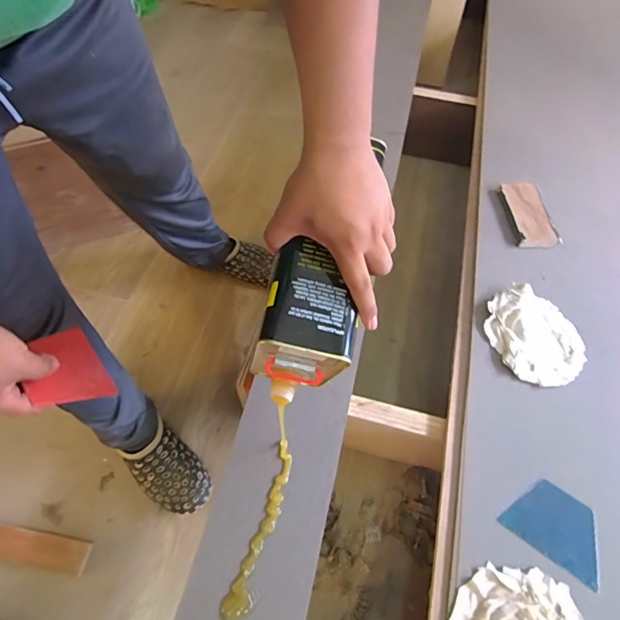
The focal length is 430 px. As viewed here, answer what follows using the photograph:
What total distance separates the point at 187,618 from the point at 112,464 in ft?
1.336

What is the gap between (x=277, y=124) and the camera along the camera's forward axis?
55.92 inches

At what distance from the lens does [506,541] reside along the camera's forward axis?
607 mm

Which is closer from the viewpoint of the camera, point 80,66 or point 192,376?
point 80,66

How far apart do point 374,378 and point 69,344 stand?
25.80 inches

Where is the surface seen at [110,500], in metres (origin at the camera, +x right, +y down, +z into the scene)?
(-0.381, 0.364, 0.826)

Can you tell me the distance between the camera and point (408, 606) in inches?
29.61

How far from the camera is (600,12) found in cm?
147.3

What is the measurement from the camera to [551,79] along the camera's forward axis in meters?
1.318

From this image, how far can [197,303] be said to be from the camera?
3.509 ft

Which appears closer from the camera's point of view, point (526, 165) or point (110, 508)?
point (110, 508)

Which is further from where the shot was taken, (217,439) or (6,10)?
(217,439)

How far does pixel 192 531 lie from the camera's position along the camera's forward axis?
0.804 metres

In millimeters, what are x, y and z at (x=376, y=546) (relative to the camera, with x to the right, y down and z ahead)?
(121, 431, 790)

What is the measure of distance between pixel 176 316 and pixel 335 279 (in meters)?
0.731

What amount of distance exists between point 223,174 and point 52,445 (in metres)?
0.905

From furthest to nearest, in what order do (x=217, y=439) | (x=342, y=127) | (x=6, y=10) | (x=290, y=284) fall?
(x=217, y=439)
(x=290, y=284)
(x=342, y=127)
(x=6, y=10)

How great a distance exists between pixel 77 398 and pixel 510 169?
3.862 feet

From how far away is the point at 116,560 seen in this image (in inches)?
30.26

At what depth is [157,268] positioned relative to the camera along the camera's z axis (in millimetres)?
1103

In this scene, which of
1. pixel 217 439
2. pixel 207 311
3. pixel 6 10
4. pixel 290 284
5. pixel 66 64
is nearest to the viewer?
pixel 6 10

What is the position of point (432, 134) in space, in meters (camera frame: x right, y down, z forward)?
(0.351, -0.504, 1.245)

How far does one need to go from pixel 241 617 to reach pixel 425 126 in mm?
1235
